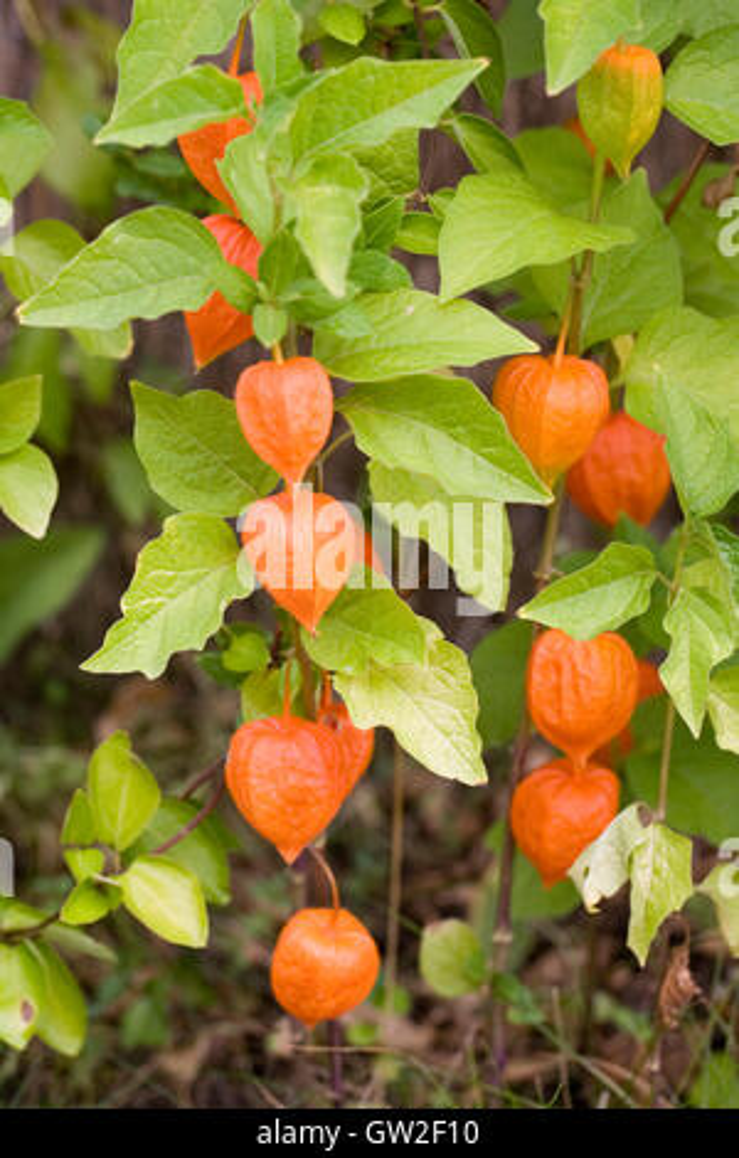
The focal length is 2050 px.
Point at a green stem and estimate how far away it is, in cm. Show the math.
Location: (671, 705)
Opposite edges: (661, 819), (683, 523)
Size in pixels = sqrt((683 - 661)**2 + (819 - 523)**2) = 297 px
Actual size ~ 12.6 cm
Depth = focal length * actual size / size in pixels = 2050 * 12.6 / 297 = 87.0 cm
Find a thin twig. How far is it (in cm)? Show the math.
Location: (688, 178)
Opposite edges: (666, 220), (708, 141)
Size in pixels = sqrt((708 - 666)**2 + (220 - 141)**2) = 89 px
Actual size ~ 4.0 cm
Depth = focal length * actual size / size in pixels = 2050 * 4.0 / 89 = 92.1 cm
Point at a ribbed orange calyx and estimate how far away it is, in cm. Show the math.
Location: (218, 309)
Opposite edges: (200, 368), (237, 222)
Size in pixels = sqrt((237 - 200)**2 + (368 - 222)**2) = 151 px
Actual size ~ 5.9 cm
Depth = focal length * actual size / size in pixels = 2050 * 5.9 / 151 = 80.1 cm
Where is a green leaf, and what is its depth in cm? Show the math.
Location: (139, 274)
Opposite edges: (20, 306), (222, 255)
Size in pixels = sqrt((222 - 20)**2 + (306 - 255)**2) = 208 px
Actual size ~ 7.6 cm
Depth = focal length * actual size / size in pixels = 2050 * 7.6 / 208 = 74.9 cm
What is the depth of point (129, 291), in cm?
74.5
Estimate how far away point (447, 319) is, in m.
0.771
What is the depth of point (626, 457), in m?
0.961
